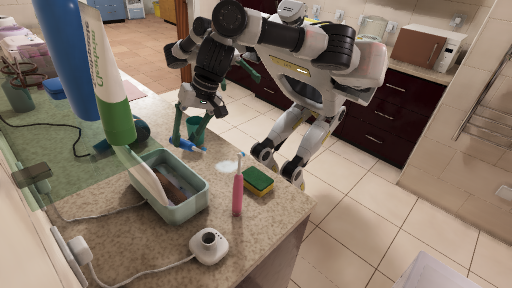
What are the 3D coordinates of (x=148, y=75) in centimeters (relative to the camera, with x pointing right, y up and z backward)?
(-136.9, 87.3, -339.3)

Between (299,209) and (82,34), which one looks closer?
(82,34)

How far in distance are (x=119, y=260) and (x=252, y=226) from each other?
319 mm

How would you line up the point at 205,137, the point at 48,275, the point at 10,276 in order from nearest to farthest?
the point at 10,276, the point at 48,275, the point at 205,137

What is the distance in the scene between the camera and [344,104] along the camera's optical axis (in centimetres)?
231.8

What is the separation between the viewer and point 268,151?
4.936 feet

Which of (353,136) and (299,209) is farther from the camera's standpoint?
(353,136)

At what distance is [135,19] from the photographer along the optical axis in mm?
5611

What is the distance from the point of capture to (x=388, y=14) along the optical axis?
2.25 metres

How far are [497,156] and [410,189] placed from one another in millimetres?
588

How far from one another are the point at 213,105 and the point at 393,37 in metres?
2.26

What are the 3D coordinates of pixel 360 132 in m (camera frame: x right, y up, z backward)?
(0.909, 0.100, -2.317)

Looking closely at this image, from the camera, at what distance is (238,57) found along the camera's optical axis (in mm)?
1029

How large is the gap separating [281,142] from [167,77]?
7.661ft

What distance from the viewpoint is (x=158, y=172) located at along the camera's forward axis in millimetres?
812

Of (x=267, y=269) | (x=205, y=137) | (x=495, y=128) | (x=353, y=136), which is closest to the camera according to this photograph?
(x=267, y=269)

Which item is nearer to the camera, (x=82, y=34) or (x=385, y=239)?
(x=82, y=34)

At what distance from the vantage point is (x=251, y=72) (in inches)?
39.83

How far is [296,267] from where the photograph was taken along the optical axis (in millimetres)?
1487

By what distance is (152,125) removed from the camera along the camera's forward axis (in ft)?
3.43

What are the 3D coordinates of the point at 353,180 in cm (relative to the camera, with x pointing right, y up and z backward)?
(77.2, -28.9, -211.0)

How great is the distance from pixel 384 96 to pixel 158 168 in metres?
1.84

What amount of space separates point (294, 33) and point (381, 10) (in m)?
2.11
